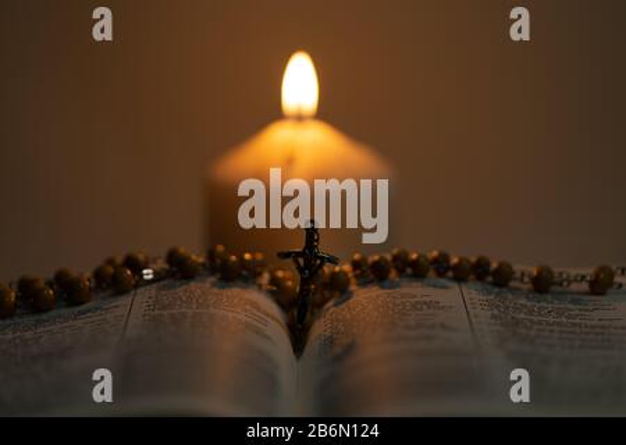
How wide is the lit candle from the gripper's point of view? 7.2 centimeters
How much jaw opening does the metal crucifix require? 2.2 centimeters
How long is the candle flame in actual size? 2.6 centimeters
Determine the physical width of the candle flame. 1.4 centimeters
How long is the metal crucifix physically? 3.9 centimeters
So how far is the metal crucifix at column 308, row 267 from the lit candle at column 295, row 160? 4.1 centimeters
